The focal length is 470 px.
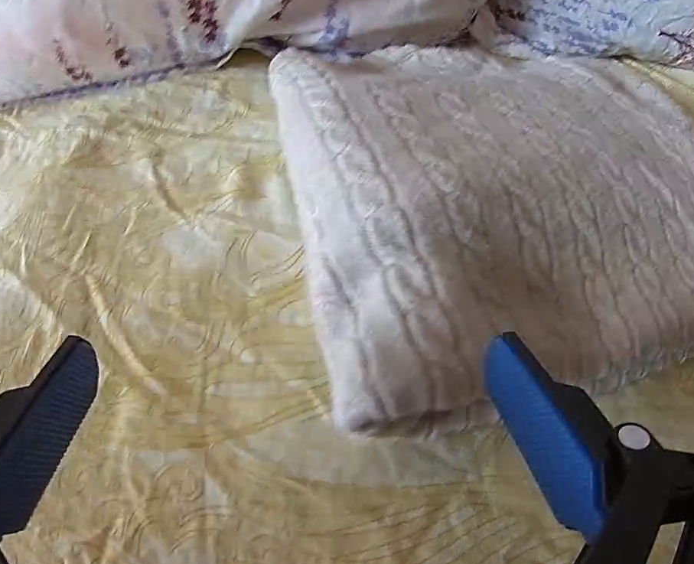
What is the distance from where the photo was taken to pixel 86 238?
0.701ft

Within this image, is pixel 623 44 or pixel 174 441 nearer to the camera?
pixel 174 441

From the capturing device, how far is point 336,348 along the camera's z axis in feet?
0.503

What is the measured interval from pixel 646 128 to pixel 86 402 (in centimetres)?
28.3

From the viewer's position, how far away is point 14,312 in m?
0.182

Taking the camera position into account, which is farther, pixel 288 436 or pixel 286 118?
pixel 286 118

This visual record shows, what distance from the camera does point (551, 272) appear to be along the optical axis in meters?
0.169

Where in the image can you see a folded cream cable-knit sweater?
(509,231)

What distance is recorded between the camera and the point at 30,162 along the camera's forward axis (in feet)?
0.802

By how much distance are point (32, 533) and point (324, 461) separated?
0.116m

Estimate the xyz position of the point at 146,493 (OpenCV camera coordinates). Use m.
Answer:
(-0.068, 0.079, 0.146)

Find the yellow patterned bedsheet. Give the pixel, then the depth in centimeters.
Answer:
(50, 246), 20.7 centimeters

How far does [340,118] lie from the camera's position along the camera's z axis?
19.6 centimetres

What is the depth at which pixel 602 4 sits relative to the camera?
0.308 meters

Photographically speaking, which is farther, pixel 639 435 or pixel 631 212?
pixel 631 212

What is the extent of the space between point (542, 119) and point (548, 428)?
17.0 cm

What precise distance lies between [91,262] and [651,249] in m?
0.262

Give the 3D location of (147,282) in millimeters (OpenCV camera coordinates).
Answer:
(-91, 2, 202)

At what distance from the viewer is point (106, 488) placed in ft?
0.477
